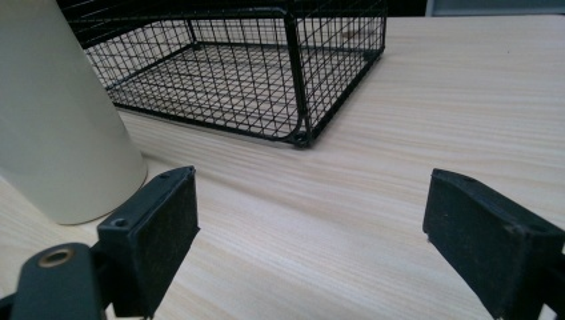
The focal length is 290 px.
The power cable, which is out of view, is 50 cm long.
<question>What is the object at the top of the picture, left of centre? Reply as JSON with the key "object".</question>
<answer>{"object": "black wire mesh basket"}</answer>
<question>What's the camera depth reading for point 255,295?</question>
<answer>147 mm.</answer>
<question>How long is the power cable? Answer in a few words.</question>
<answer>50 cm</answer>
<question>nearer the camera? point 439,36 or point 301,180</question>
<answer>Point 301,180.</answer>
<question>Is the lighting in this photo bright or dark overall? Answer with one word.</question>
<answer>Bright</answer>
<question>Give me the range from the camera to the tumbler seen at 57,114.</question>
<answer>165 mm.</answer>
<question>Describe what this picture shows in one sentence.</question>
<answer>A robot gripper's two dark jaws are open over a pale wood-grain surface, with a black wire mesh basket and a whitish rounded object beyond them.</answer>
